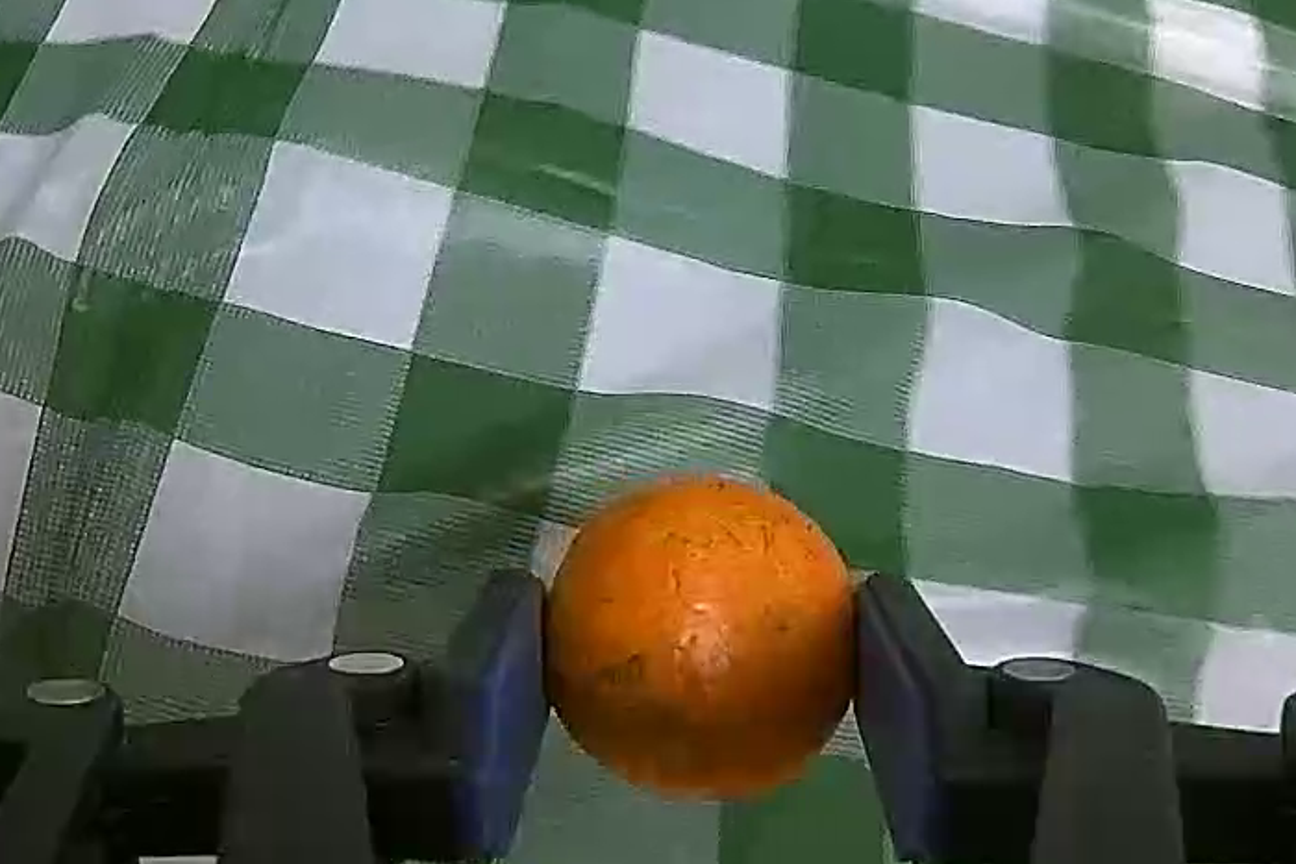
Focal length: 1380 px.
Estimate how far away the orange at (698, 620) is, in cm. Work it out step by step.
Physical span: about 3.5 cm
Edge pixels: (698, 476), (698, 796)
Apparent span = 796 - 476 = 320 px
Distance = focal length * physical span / apparent span = 1380 * 3.5 / 320 = 15.1 cm
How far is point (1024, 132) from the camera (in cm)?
30.3
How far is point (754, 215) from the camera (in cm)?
26.8
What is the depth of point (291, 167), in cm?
24.1
